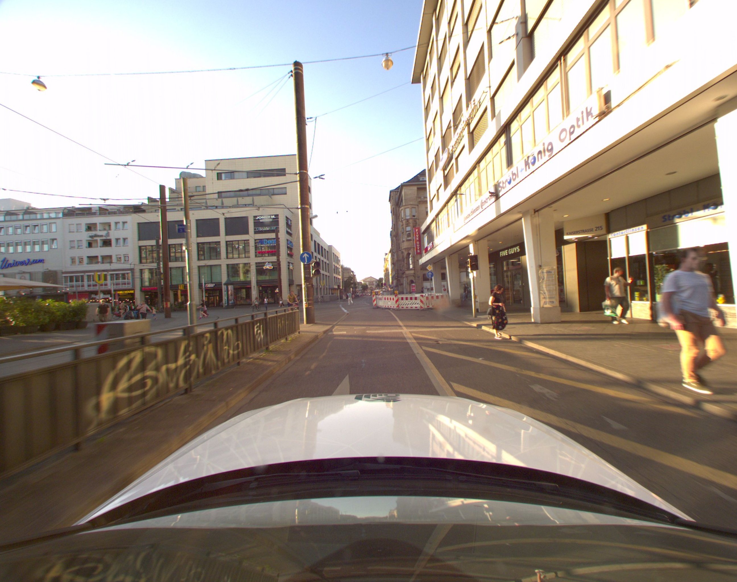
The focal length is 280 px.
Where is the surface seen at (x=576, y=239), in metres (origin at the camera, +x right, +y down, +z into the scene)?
(9.06, -2.21, 12.33)

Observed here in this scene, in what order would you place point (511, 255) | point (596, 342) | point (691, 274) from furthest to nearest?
point (511, 255) > point (596, 342) > point (691, 274)

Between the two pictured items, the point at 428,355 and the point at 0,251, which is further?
the point at 0,251

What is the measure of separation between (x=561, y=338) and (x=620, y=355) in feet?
6.00

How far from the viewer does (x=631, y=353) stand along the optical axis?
5.47 meters

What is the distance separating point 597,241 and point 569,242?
3.52 ft

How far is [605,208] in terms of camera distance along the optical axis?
10515 millimetres

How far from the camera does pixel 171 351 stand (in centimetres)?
367

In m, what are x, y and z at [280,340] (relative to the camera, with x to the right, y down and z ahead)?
(-2.73, 1.50, 8.12)

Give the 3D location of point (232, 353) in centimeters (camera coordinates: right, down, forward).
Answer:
(-268, 121, 523)

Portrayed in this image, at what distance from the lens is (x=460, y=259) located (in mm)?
26507

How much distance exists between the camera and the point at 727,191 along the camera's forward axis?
4.47m

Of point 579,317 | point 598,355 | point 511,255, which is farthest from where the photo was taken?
point 511,255

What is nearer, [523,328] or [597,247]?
[523,328]

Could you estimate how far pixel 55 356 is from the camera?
8881 mm

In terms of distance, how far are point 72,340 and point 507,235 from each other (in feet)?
71.9

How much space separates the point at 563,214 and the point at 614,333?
5.63m

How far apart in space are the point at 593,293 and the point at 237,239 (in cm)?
5381

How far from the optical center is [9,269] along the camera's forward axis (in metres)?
52.8

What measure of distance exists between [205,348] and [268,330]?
2.42 meters

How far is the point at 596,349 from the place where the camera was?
6034mm

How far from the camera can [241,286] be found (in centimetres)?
5151

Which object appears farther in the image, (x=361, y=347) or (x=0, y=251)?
(x=0, y=251)
